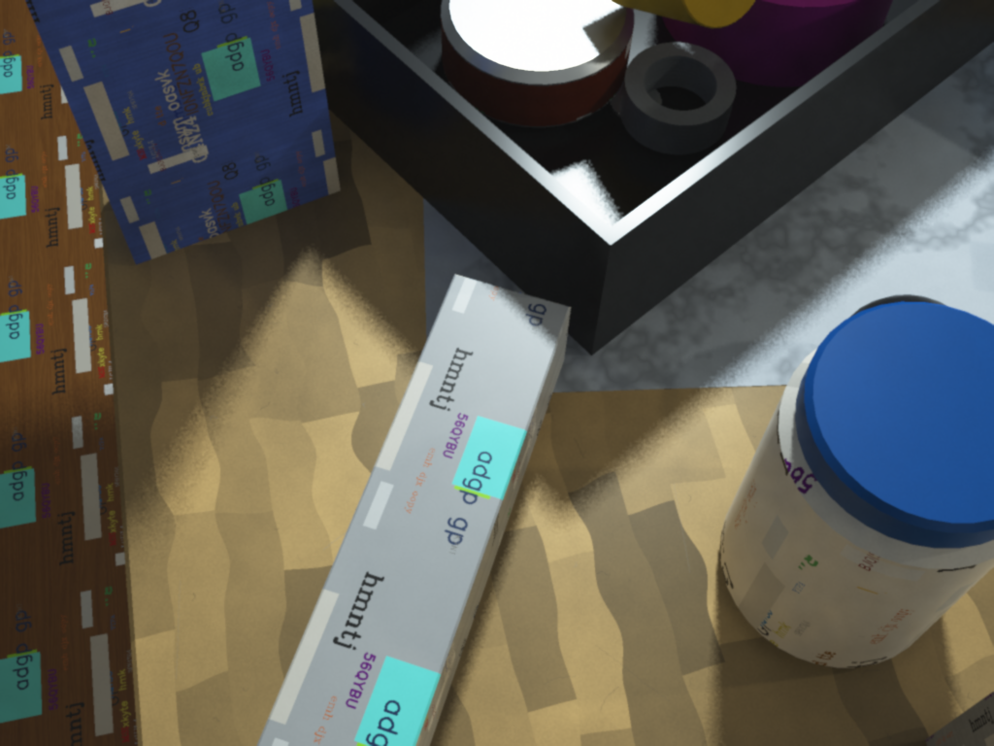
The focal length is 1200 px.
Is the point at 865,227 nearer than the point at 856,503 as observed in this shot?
No

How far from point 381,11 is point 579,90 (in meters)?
0.110

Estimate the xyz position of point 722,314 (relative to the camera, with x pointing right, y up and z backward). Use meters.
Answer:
(0.092, 0.024, -0.491)

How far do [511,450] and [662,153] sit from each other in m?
0.182

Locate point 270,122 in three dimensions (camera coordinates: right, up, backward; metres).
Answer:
(-0.088, 0.097, -0.465)

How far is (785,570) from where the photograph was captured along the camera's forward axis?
0.374 meters

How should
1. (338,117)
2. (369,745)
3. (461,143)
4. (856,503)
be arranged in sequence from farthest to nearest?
1. (338,117)
2. (461,143)
3. (369,745)
4. (856,503)

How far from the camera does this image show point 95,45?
39.9cm

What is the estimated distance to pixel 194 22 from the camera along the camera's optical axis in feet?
1.345

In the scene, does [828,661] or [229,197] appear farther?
[229,197]

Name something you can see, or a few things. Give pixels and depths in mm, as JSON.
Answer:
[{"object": "can", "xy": [536, 56], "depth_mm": 507}]

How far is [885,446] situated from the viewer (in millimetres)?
326

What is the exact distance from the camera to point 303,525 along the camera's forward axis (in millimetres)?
441

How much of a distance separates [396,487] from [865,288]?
22.2 cm

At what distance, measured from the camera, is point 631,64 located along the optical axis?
0.526 metres

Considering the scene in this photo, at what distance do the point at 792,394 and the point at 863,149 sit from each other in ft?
0.737

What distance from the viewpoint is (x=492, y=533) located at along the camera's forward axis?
40.4 centimetres

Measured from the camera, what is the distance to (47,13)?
380mm
